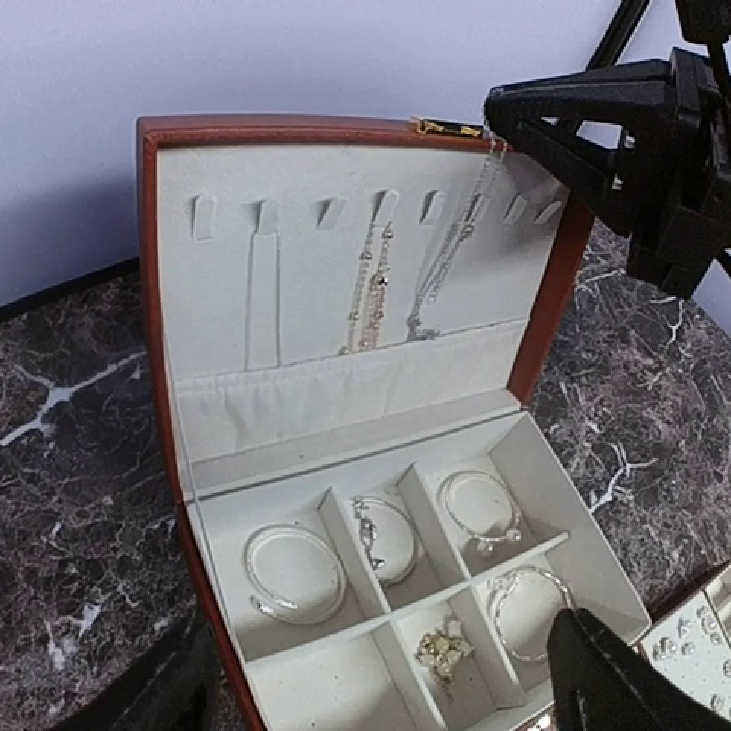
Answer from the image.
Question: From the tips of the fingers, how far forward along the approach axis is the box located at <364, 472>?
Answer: Around 0.183 m.

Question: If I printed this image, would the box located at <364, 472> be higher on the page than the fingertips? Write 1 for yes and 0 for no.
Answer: 1.

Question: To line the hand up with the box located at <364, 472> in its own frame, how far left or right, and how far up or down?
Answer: Left: 0.009 m, down: 0.088 m.

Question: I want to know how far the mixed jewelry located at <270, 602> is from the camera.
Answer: Around 0.268 m.

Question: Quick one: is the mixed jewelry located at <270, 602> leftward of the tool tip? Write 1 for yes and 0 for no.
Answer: 1

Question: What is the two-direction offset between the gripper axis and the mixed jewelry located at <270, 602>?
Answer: Left: 0.061 m, down: 0.142 m.

